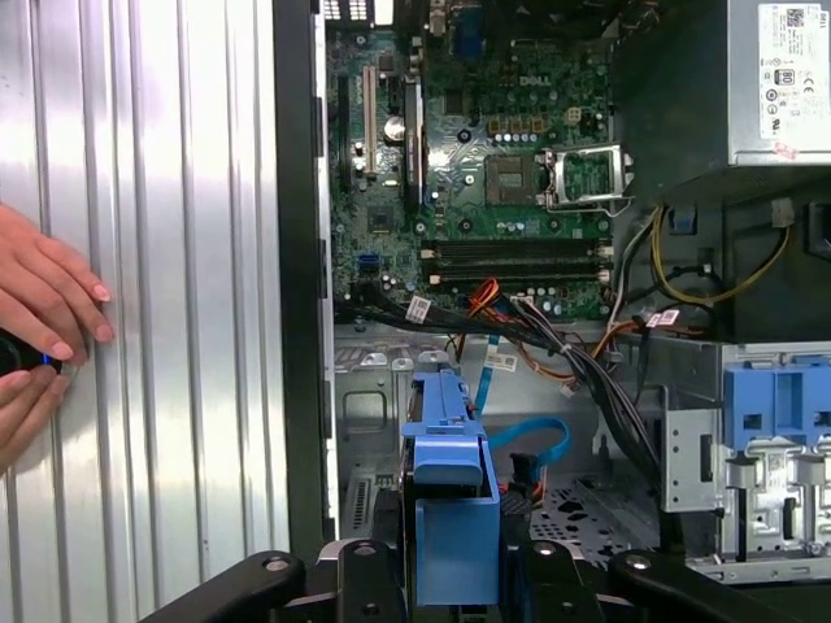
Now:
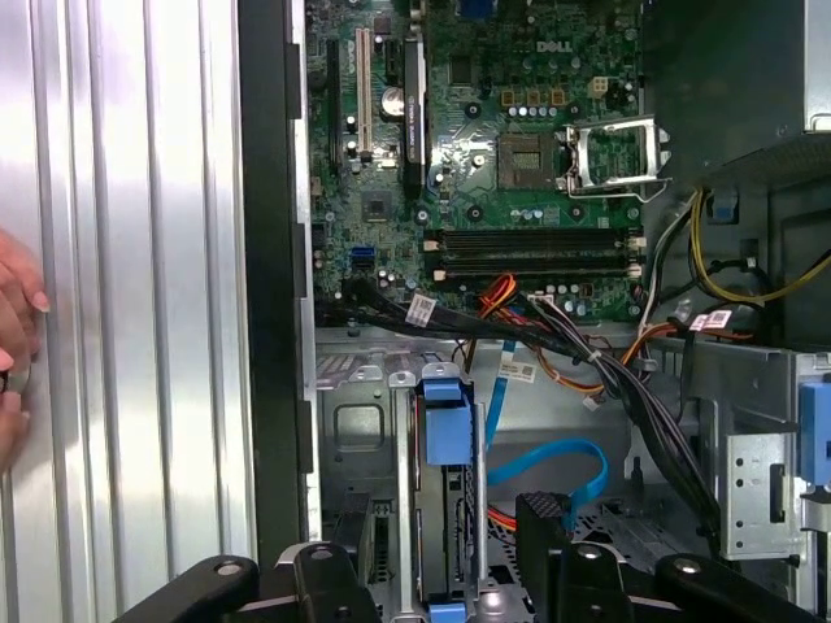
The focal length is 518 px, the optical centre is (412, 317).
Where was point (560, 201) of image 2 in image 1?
[539, 215]
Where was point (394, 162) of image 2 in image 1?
[395, 181]
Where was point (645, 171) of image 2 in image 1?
[613, 190]
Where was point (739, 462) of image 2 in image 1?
[675, 433]
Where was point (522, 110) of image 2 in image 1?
[507, 137]
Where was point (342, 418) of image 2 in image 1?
[349, 403]
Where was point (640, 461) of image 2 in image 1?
[606, 439]
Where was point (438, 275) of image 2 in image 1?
[433, 279]
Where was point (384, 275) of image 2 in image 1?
[387, 279]
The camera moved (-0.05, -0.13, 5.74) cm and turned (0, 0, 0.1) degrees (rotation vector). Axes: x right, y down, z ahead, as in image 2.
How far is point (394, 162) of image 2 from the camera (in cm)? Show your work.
Match in image 1: (395, 181)
Lens distortion: small
Without the rotation = (395, 181) rotated by (0, 0, -0.1) degrees = (395, 181)
Disparity in y = 181 - 162 = 19 px
Pixels from centre = 181 - 317 = -136 px
Depth = (focal length * move down - pixels from centre * move ahead) / disparity = (518 * (-0.13) - (-136) * 5.74) / 19 = (-67.34 - (-780.64)) / 19 = 713.3 / 19 = 37.5 cm
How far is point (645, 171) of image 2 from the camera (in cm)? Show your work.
Match in image 1: (613, 190)
Lens distortion: small
Without the rotation = (613, 190) rotated by (0, 0, -0.1) degrees = (613, 190)
Disparity in x = 613 - 645 = -32 px
Pixels from centre = 613 - 412 = 201 px
Depth = (focal length * move right - pixels from centre * move ahead) / disparity = (518 * (-0.05) - 201 * 5.74) / (-32) = (-25.9 - 1153.74) / (-32) = -1179.64 / (-32) = 36.9 cm
